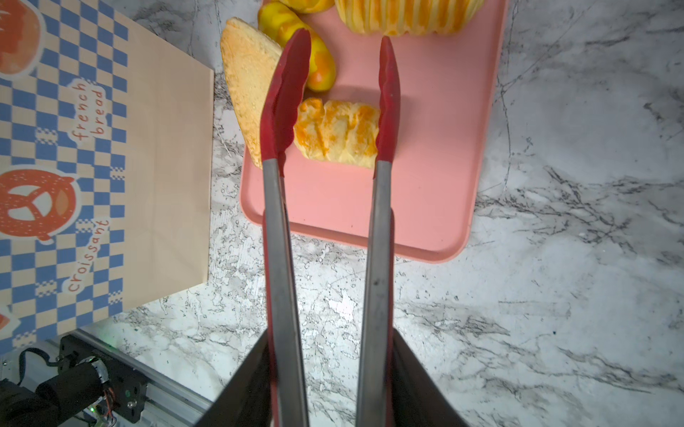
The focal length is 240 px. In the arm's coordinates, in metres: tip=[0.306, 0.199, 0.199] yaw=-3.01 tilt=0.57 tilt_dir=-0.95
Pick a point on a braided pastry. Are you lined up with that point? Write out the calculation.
Braided pastry: at (338, 131)
Spot straight below the gripper: (376, 257)
Offset right in the image: about -0.030 m
Offset up in the image: about 0.123 m
Image right, in the arm's axes = (cos(yaw), sin(yaw)) = (cos(-3.01), sin(-3.01)) = (-0.991, -0.131)
Image up, in the arm's axes = (-sin(yaw), cos(yaw)) = (0.131, -0.991)
Move = offset right * image right + offset up * image up = -0.030 * (-0.991, -0.131) + 0.123 * (0.131, -0.991) = (0.046, -0.118) m
Target = tip + move = (0.306, 0.199) + (0.046, -0.118) = (0.352, 0.081) m
Length of the move = sqrt(0.046^2 + (-0.118)^2) = 0.127 m
Lined up (within 0.02 m)? 0.127 >= 0.02, so no
